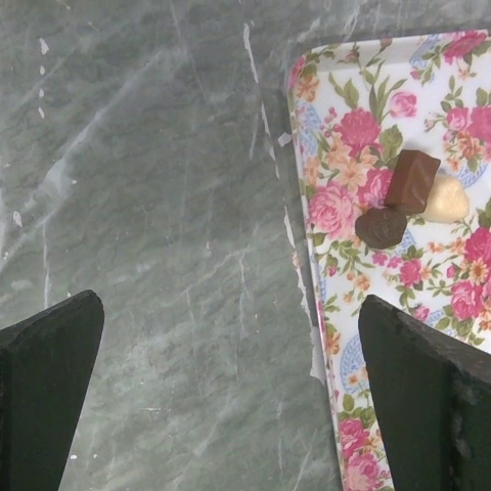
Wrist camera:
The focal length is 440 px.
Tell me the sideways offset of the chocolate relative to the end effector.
right: 8.1 centimetres
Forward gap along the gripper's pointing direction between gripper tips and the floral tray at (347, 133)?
13.3 centimetres
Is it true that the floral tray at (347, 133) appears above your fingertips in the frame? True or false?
true
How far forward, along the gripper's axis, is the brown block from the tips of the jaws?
11.3 centimetres
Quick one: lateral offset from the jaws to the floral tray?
right: 6.3 centimetres
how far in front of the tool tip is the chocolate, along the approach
8.9 centimetres
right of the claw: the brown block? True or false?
true
